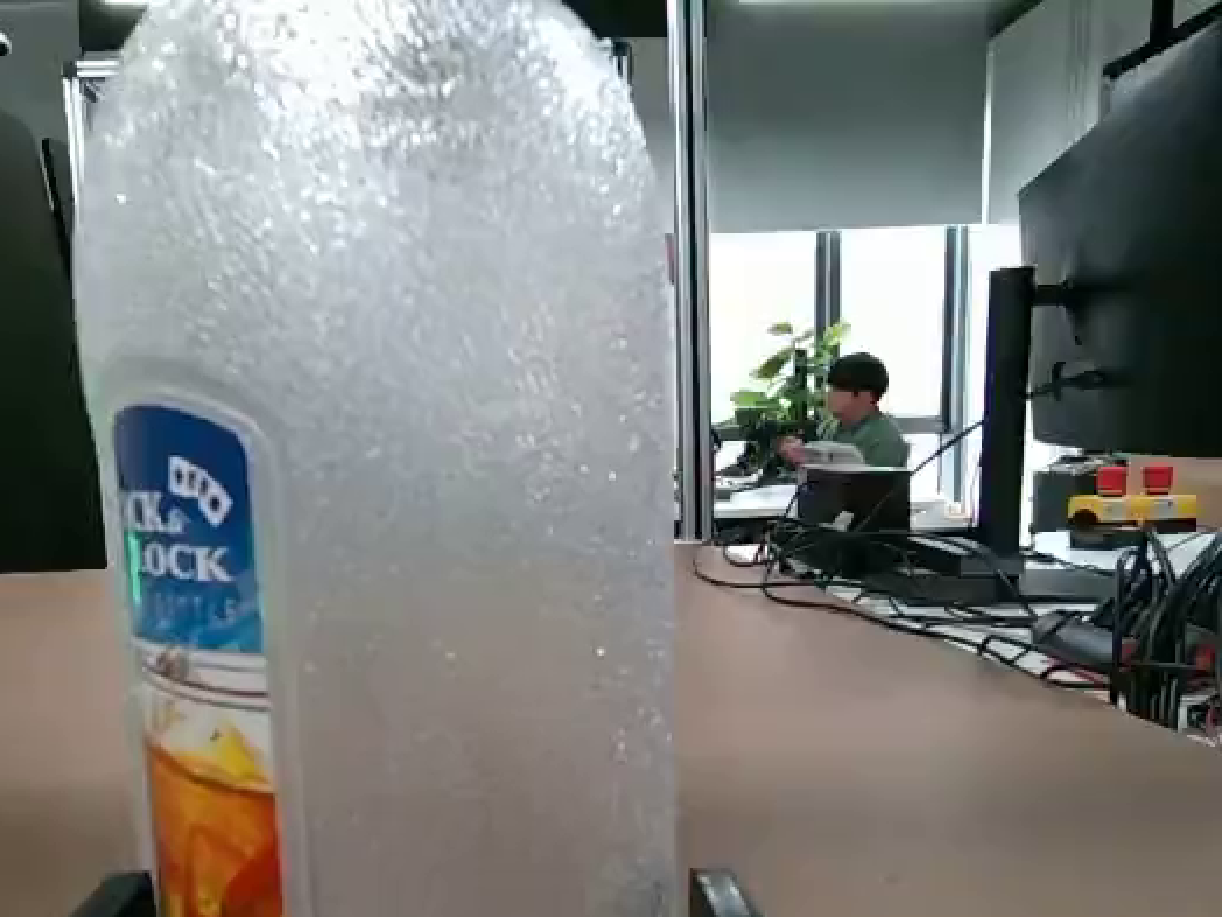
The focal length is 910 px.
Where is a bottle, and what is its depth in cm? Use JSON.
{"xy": [376, 327], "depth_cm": 10.7}
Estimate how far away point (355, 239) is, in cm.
10.5
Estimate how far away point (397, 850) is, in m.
0.117
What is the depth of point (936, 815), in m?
0.396
